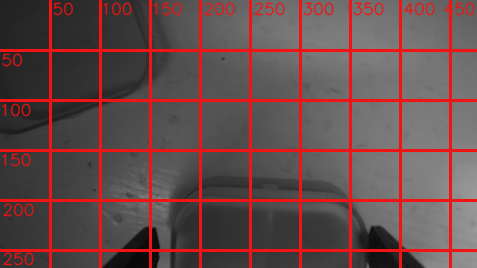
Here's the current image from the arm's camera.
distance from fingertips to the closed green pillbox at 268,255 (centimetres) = 1.0
